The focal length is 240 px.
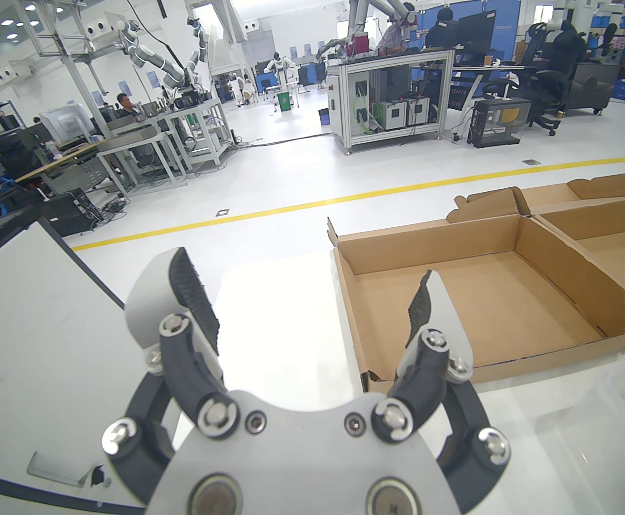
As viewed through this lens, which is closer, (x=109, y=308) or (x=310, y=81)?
(x=109, y=308)

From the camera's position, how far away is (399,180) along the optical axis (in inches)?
84.89

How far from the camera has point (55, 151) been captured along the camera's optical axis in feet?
8.56

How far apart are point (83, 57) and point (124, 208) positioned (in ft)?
8.02

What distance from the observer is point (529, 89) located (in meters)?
2.48

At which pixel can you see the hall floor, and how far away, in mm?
(341,161), 2739 mm

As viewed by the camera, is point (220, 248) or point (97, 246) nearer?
point (220, 248)

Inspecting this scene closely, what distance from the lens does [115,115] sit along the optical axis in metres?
3.52

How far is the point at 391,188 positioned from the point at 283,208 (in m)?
0.98

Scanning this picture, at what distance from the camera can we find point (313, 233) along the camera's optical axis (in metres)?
1.77

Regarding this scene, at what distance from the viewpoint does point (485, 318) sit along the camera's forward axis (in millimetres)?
308

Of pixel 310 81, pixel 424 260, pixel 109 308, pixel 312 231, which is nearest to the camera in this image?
pixel 424 260

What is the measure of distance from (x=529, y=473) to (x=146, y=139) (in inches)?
154.67

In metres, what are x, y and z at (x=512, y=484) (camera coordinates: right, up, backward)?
(0.191, -0.206, -0.184)

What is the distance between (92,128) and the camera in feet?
10.09

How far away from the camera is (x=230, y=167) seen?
3318 millimetres

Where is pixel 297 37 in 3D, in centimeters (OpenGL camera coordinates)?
(-14.7, 537.1, -536.5)

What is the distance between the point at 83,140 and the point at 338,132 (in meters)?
3.47
